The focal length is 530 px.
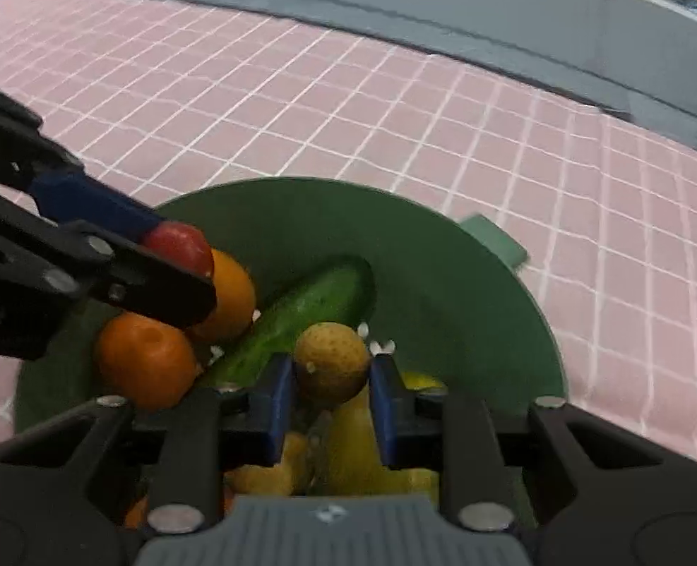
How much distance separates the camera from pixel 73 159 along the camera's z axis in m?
0.149

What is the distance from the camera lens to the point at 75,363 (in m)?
0.188

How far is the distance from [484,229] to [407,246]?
0.117 feet

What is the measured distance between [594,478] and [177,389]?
0.165m

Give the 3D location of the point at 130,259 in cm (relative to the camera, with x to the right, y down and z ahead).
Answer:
(-5.6, -0.5, 12.8)

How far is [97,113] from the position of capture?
15.74 inches

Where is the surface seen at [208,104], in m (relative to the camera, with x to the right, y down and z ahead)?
(-0.118, -0.150, 0.417)

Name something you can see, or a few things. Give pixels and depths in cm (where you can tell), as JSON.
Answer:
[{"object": "small brown-yellow fruit", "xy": [332, 363], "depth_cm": 14.3}, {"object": "cucumber", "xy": [313, 309], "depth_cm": 22.3}, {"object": "tomato", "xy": [179, 245]}, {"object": "green bowl", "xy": [454, 281], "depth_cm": 22.7}]

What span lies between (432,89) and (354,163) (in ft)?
0.462

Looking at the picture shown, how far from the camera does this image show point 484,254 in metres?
0.213

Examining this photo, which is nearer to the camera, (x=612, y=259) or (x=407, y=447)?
(x=407, y=447)

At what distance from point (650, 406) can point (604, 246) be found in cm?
12.5

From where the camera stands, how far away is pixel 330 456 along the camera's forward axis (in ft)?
0.612

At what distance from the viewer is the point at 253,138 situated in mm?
385

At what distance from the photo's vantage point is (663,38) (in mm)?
1246

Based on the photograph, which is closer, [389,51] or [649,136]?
[649,136]

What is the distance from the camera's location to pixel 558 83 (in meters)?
1.380

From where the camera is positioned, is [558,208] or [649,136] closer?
[558,208]
